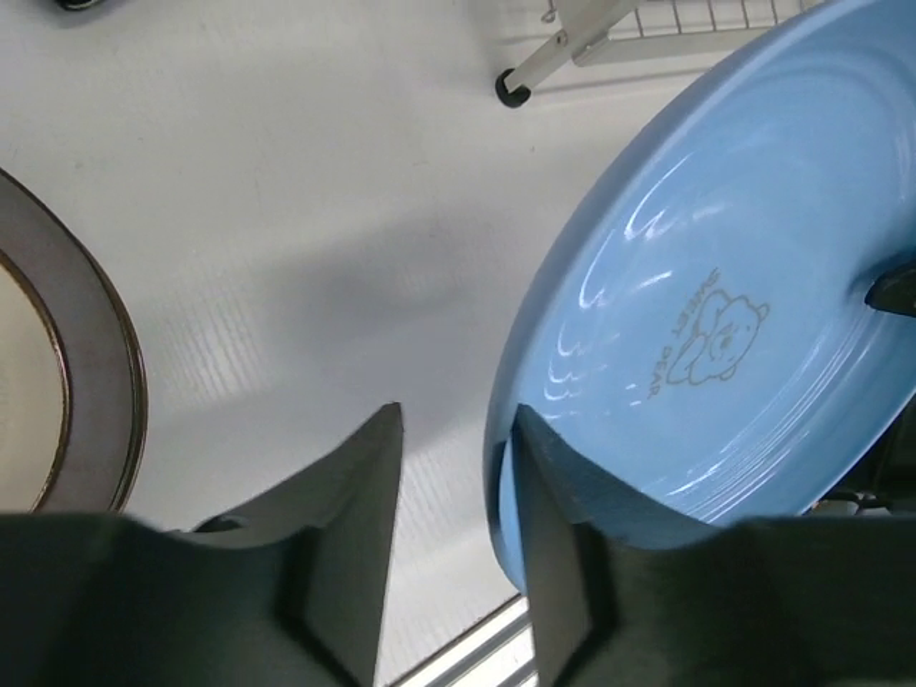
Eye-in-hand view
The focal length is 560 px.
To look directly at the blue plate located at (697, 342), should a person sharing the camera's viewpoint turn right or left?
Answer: right
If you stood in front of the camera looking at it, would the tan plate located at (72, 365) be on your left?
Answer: no
